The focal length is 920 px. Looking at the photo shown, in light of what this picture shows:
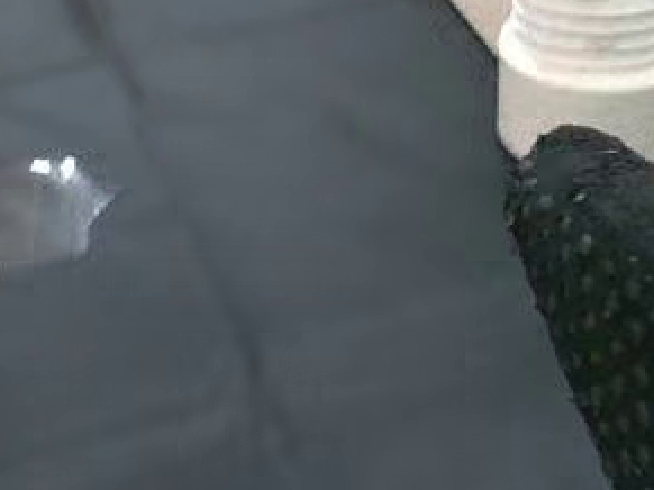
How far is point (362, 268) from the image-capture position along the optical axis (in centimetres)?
27.6

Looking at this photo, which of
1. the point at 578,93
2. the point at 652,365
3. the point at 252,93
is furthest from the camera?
the point at 252,93

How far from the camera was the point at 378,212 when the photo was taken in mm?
295

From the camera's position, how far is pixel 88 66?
1.219 feet

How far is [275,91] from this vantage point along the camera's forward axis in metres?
0.350

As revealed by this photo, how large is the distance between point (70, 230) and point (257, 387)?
0.296ft

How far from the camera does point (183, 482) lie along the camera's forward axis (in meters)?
0.222

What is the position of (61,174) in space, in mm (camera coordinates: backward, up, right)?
(-314, 24, -92)

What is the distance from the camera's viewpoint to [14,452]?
227 millimetres

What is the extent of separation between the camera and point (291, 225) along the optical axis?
11.48 inches

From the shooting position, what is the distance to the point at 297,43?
1.235ft

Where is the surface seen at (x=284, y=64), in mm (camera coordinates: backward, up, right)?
(-366, 72, -15)

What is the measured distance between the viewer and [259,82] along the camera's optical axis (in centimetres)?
35.6

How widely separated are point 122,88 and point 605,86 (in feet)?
0.594

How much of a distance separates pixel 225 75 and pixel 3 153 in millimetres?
93

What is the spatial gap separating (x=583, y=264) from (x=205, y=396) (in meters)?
0.164

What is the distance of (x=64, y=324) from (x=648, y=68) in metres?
0.183

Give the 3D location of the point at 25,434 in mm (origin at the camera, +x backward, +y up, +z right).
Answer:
(-232, -49, -76)

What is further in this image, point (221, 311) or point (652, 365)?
point (221, 311)

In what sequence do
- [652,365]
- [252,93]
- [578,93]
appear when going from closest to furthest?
[652,365] → [578,93] → [252,93]

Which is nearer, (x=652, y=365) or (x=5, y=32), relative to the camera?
(x=652, y=365)

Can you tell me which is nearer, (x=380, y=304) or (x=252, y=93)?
(x=380, y=304)

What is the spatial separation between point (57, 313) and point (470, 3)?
0.212 meters
